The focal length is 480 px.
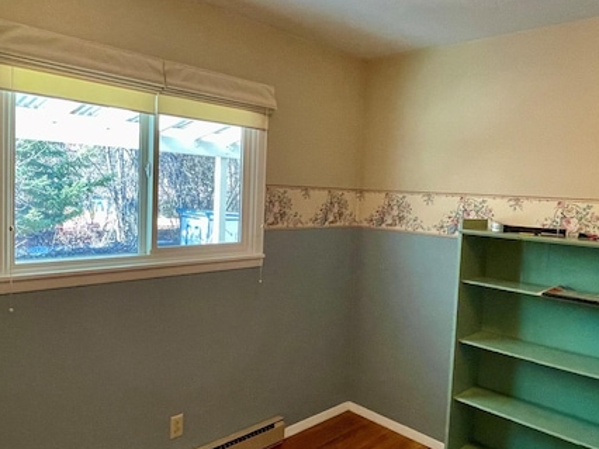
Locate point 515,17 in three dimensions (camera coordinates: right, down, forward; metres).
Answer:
(1.00, -0.96, 2.20)

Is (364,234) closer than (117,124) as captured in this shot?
No

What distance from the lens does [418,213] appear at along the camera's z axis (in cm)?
282

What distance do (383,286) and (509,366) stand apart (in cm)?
86

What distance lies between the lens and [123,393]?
2134 millimetres

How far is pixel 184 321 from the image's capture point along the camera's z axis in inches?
91.1

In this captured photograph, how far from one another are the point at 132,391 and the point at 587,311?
208 cm

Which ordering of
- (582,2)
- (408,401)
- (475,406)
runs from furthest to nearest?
(408,401), (475,406), (582,2)

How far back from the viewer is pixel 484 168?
8.33 feet

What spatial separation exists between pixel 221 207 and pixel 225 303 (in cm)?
49

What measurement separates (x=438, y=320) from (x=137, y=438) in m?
1.67

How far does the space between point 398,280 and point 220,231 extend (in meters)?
1.14

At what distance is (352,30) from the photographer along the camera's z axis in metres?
2.51

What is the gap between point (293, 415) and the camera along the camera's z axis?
9.45ft

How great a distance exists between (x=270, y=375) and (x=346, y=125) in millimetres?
1546

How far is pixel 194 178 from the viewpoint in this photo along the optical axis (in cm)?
237

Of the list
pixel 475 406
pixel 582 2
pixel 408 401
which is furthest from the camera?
pixel 408 401

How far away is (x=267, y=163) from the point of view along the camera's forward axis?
2.58 m

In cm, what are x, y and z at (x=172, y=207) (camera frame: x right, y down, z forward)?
(-60, -8, 228)

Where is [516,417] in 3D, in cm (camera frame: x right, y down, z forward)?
(100, 89, 222)

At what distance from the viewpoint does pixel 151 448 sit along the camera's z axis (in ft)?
7.40

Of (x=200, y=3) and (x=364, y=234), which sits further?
(x=364, y=234)

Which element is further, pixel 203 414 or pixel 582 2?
pixel 203 414
